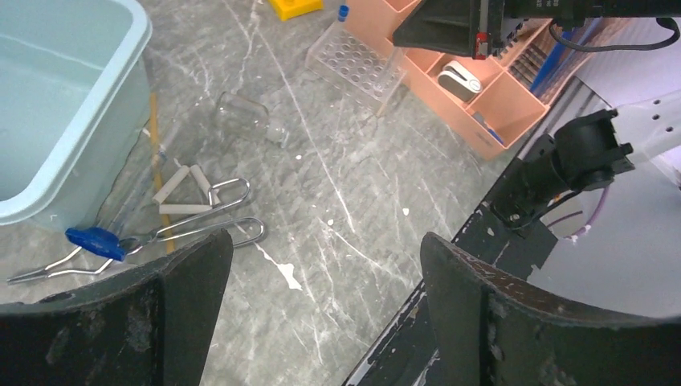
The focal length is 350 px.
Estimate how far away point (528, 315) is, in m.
0.065
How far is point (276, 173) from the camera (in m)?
0.437
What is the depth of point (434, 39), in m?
0.292
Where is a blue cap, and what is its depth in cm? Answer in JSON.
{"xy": [95, 239], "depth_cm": 31.1}
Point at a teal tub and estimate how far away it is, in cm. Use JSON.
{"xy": [74, 84], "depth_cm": 39.9}
